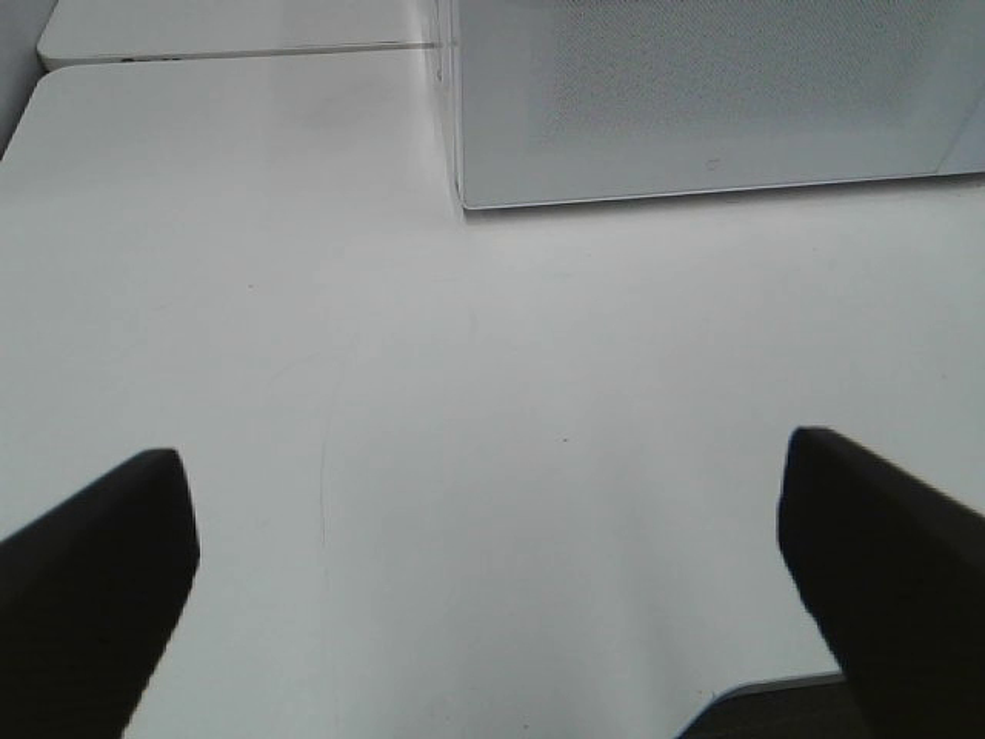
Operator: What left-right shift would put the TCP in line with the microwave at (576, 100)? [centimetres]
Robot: Approximately 6.3 centimetres right.
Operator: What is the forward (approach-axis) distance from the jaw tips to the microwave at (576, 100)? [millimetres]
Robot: 419 millimetres ahead.
